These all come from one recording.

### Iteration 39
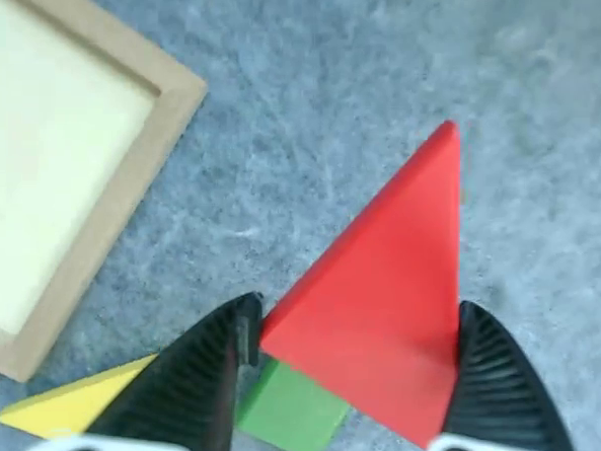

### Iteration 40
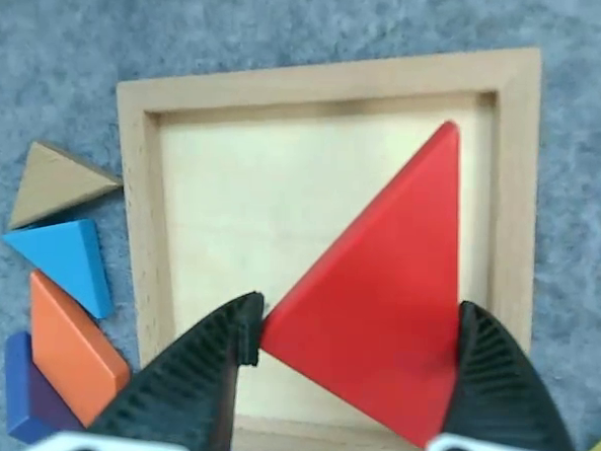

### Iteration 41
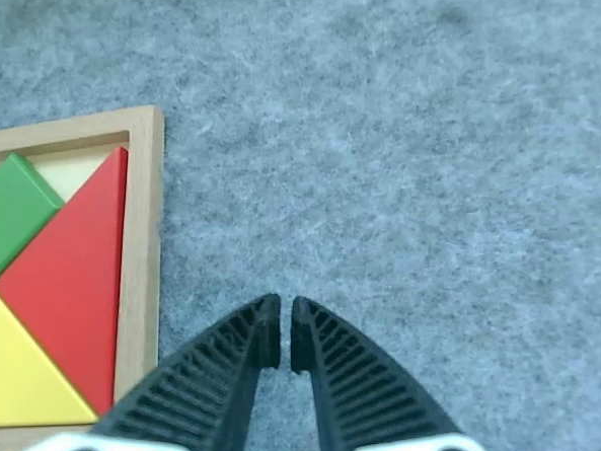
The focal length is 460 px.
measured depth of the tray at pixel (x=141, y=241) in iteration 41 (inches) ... 6.4
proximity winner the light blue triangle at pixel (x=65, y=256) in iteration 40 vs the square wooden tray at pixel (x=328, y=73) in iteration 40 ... square wooden tray
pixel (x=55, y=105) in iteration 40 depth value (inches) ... 6.5
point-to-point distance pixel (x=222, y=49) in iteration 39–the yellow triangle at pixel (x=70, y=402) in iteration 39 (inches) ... 5.3
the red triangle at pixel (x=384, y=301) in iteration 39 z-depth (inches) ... 4.1
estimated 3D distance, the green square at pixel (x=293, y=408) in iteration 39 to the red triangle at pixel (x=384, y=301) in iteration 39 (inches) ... 3.4
